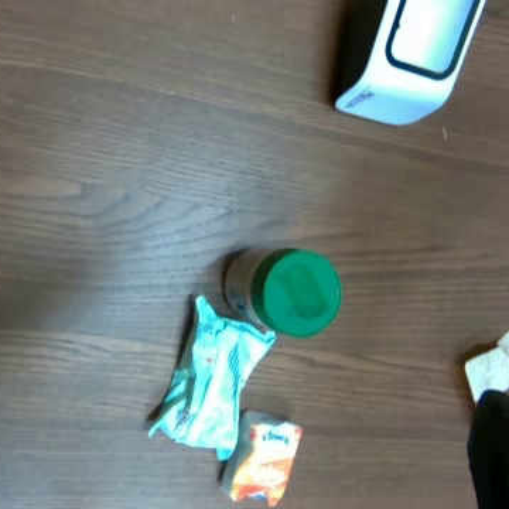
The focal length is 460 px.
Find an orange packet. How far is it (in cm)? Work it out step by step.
Pixel: (258, 468)
Endpoints: (233, 452), (290, 470)
Size in pixels = √((290 − 233)² + (470 − 452)²) = 60 px
True size ≈ 5.3 cm
Depth = focal length × true size / size in pixels = 460 × 5.3 / 60 = 40.6 cm
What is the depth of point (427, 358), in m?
0.478
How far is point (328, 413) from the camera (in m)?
0.447
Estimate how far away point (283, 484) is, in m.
0.400
